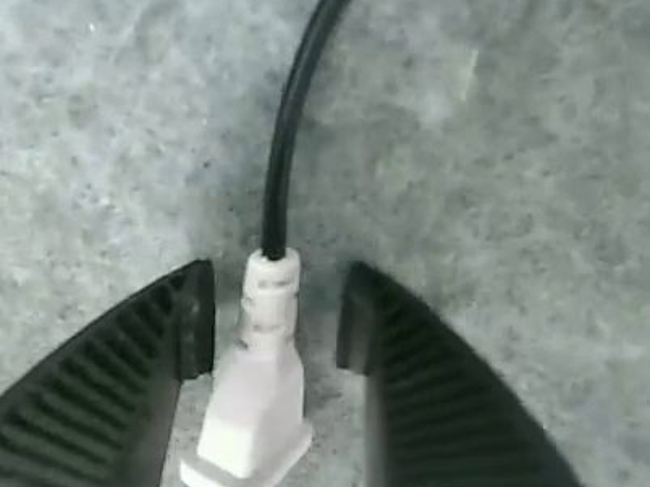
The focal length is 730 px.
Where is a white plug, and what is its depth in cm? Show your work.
Pixel: (256, 436)
Edges: (213, 387), (302, 416)
Apparent size = sqrt((302 - 213)**2 + (416 - 387)**2) = 94 px
Physical size ~ 1.6 cm
Depth = focal length * physical size / apparent size = 730 * 1.6 / 94 = 12.4 cm
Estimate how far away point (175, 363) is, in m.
0.108
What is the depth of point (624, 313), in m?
0.124
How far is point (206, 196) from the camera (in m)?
0.116
